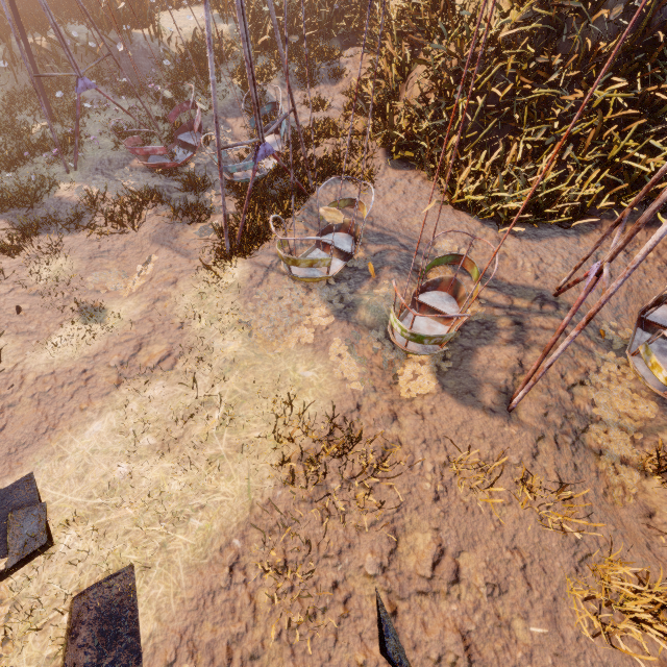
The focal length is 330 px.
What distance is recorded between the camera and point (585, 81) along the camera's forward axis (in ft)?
24.8

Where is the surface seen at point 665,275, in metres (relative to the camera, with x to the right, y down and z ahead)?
(7.24, -1.26, 7.28)

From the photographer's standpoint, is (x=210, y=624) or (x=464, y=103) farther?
(x=464, y=103)

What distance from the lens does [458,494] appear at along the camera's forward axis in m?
4.44

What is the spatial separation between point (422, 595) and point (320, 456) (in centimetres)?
196

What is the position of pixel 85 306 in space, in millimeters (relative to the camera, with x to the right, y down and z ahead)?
(-4813, -517, 6484)

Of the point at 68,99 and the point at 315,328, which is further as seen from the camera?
the point at 68,99

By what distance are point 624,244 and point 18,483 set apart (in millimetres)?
8406

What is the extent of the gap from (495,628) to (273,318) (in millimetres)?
5312

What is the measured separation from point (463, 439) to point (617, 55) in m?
8.43

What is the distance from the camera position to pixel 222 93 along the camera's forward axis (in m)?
11.6

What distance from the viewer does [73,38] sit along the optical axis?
12.4 metres

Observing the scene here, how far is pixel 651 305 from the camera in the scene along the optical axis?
586 centimetres

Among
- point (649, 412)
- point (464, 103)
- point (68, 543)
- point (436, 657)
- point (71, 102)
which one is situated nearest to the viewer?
point (436, 657)

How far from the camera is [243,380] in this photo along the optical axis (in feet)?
18.0

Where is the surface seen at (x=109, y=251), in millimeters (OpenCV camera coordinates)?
(-5127, -1876, 7648)

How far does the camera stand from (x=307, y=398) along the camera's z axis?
17.4 feet

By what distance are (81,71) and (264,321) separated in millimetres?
8291

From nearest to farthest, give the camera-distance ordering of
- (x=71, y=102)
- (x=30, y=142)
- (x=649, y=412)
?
(x=649, y=412) → (x=30, y=142) → (x=71, y=102)

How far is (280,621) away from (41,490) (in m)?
3.58

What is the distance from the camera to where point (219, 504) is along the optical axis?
4.36 metres

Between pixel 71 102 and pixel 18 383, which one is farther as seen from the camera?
pixel 71 102

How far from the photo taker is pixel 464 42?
8.12 meters
